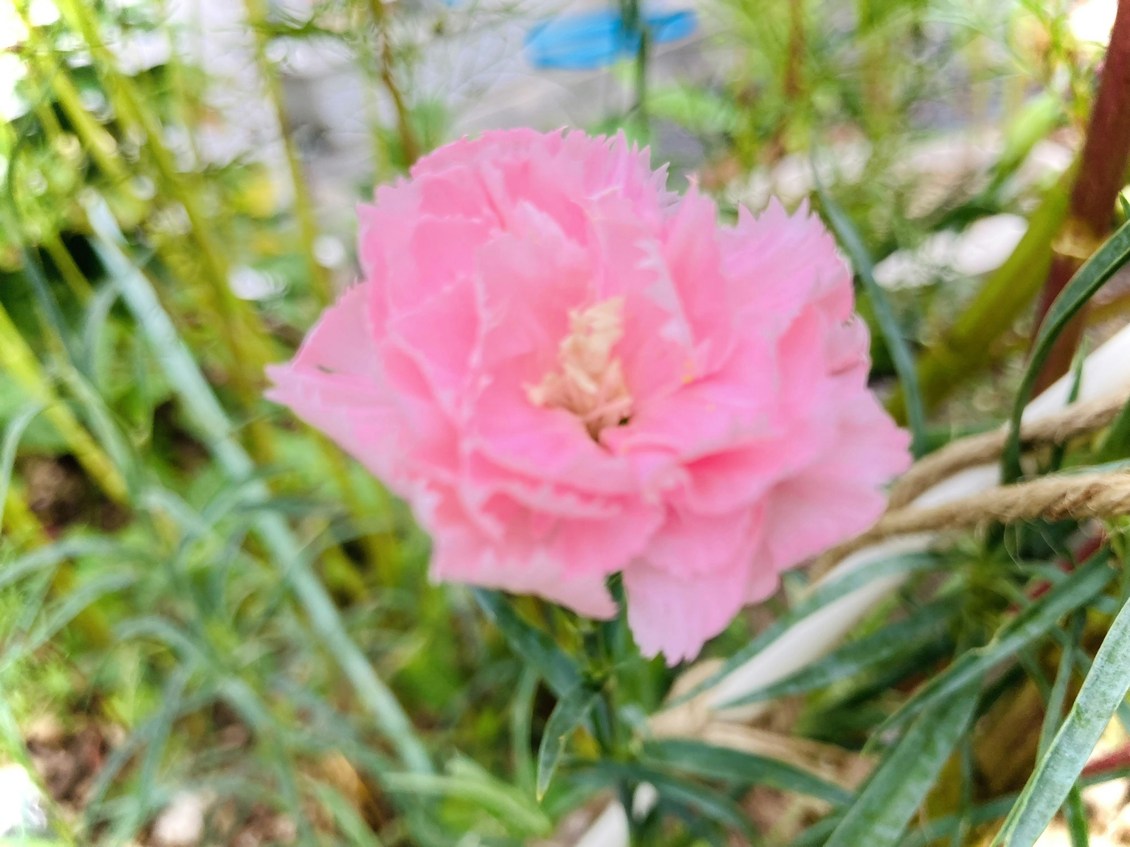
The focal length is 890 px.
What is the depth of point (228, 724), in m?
0.21
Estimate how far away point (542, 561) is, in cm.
6.9
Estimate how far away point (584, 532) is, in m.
0.07
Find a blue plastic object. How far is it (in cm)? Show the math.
Pixel: (600, 38)
Opposite edges: (526, 50), (697, 23)
Span in the image = sqrt((697 - 526)^2 + (50 - 23)^2) = 173 px
Physical span ≈ 4.8 cm
Depth = focal length * physical span / span in the image = 890 * 4.8 / 173 = 24.7 cm
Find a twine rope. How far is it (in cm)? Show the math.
Pixel: (995, 445)
Opposite edges: (892, 488), (1129, 393)
Span in the image = sqrt((1129 - 892)^2 + (488 - 393)^2) = 255 px
Physical span ≈ 3.1 cm
Depth = focal length * physical span / span in the image = 890 * 3.1 / 255 = 10.8 cm
